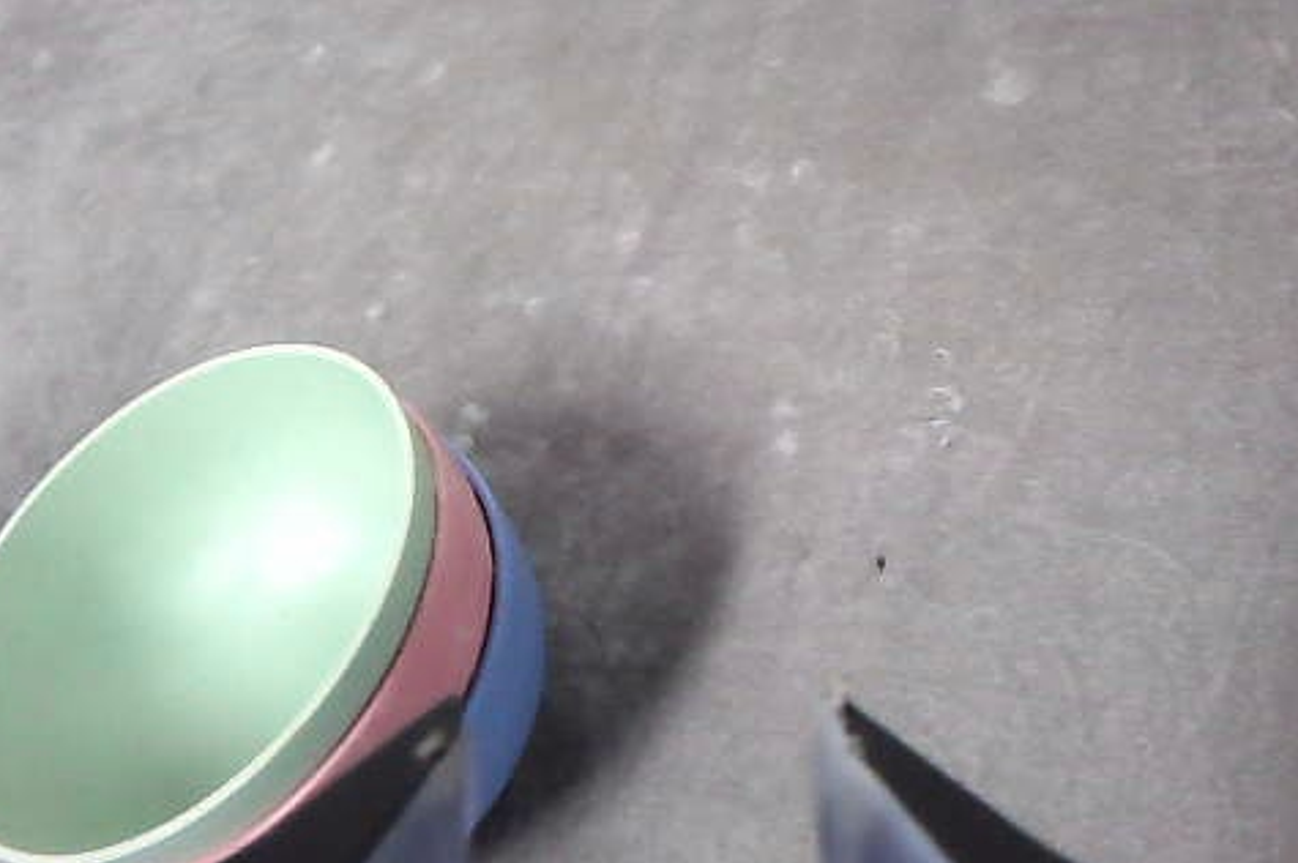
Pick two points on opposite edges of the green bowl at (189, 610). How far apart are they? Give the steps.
True size: about 14.3 cm
Edge pixels: (3, 858), (370, 368)
Size in the image = sqrt((370 - 3)^2 + (858 - 368)^2) = 612 px
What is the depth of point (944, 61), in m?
0.449
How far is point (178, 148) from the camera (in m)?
0.635
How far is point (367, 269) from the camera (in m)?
0.525
